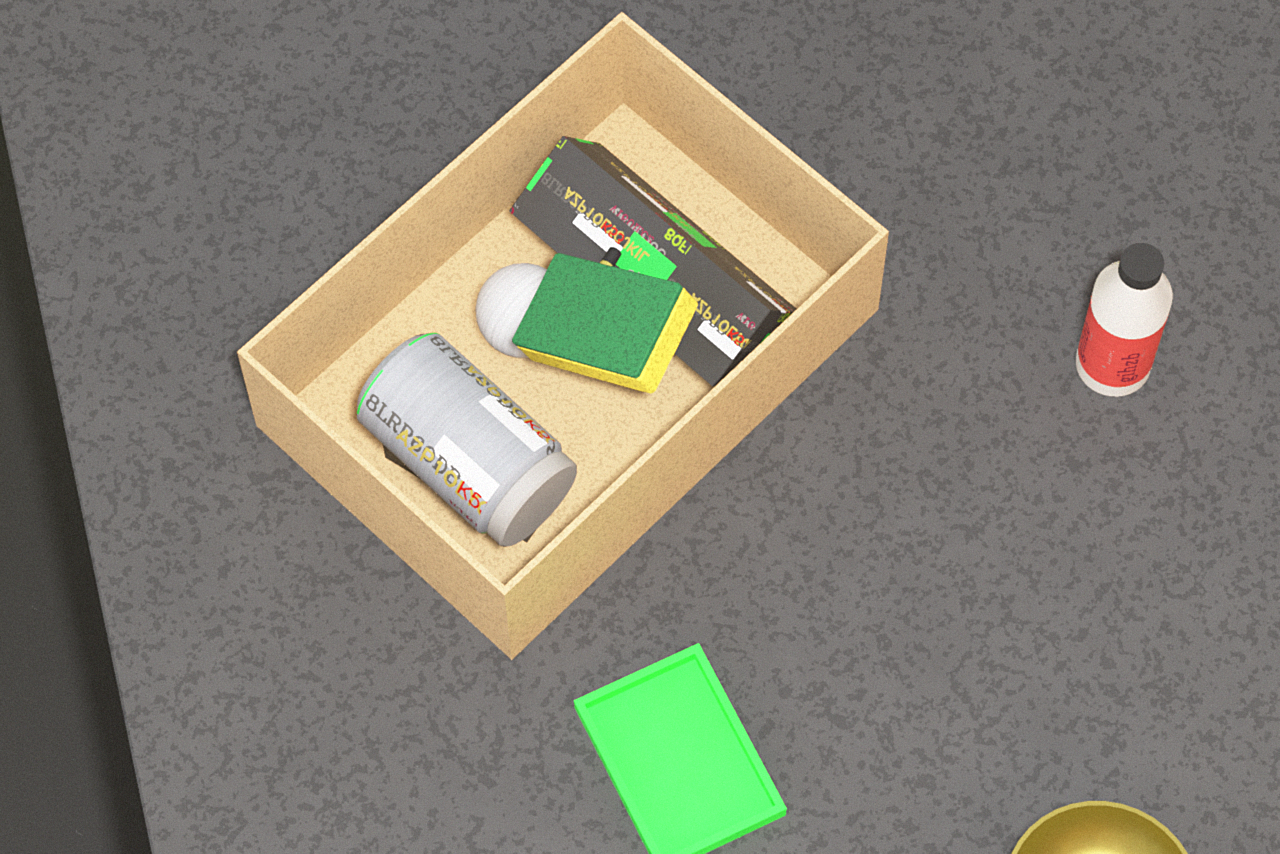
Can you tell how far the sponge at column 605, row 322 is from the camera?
Around 2.25 meters.
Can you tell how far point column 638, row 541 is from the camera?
Around 2.32 meters.
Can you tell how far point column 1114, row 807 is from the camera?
Around 2.20 meters.
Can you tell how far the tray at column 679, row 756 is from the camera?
Around 2.25 meters.
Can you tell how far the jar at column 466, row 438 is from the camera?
Around 2.22 meters.
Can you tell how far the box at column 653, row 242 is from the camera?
Around 2.32 meters.
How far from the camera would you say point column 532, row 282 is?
Around 2.33 meters.
